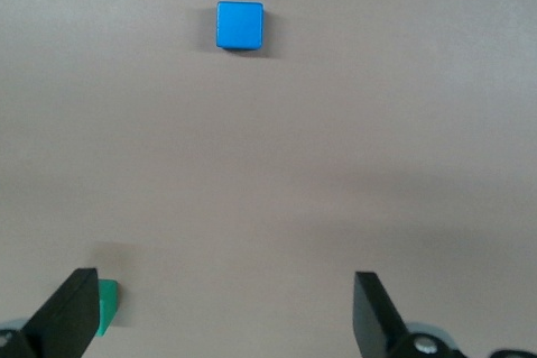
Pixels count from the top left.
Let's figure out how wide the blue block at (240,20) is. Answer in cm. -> ~5.1 cm.
